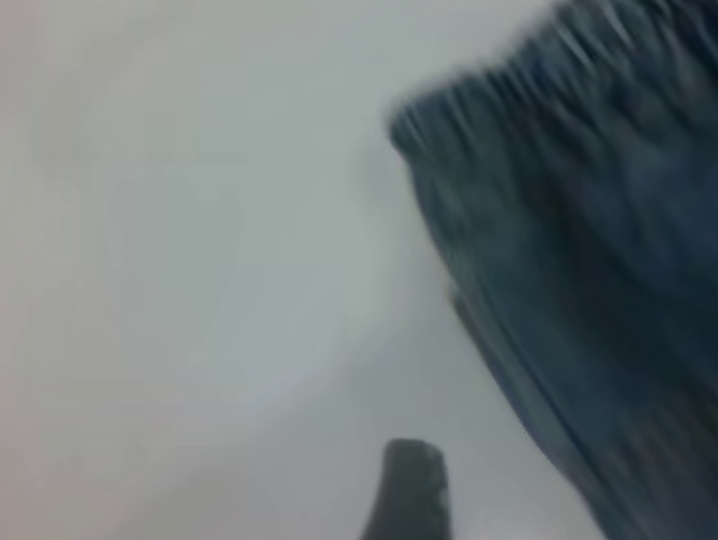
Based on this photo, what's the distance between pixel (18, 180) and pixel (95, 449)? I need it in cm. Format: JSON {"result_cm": 15.2}
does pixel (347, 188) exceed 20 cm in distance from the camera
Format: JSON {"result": true}
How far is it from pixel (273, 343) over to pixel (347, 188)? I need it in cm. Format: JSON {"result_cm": 6.4}
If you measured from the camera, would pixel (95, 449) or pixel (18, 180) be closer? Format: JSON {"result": "pixel (95, 449)"}
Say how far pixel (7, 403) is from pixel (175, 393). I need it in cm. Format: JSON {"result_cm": 10.5}
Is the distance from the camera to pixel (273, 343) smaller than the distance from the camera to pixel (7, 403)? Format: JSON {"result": true}
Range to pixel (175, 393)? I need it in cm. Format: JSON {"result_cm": 38.4}
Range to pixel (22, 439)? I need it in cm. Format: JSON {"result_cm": 42.9}
